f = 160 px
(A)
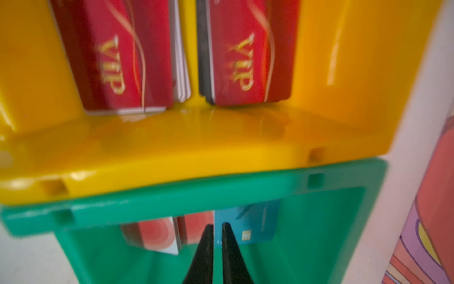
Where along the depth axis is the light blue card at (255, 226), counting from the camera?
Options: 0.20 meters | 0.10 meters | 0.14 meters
0.14 meters
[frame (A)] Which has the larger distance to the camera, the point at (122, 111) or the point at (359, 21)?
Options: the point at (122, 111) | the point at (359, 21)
the point at (122, 111)
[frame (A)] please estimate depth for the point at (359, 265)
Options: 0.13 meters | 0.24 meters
0.24 meters
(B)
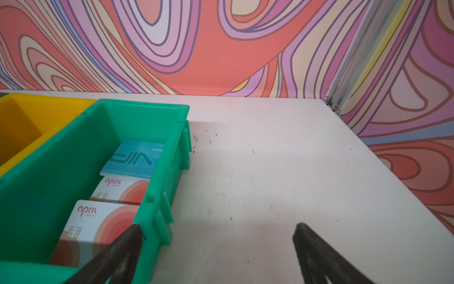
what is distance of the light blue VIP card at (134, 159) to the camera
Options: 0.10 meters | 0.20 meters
0.20 meters
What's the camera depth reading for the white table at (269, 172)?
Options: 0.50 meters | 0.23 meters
0.23 meters
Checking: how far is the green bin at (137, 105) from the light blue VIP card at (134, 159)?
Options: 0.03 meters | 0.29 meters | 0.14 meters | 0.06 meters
0.06 meters
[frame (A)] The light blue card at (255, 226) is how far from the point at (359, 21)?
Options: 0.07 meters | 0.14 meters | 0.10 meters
0.14 meters
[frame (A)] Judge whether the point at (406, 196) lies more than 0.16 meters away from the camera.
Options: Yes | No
Yes
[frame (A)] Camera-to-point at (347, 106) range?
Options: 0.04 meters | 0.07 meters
0.07 meters
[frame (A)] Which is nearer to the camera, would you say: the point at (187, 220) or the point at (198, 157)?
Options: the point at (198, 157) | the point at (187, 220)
the point at (198, 157)
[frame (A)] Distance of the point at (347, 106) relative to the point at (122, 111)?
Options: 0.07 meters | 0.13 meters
0.13 meters
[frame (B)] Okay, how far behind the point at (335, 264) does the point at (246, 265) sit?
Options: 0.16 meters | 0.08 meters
0.08 meters
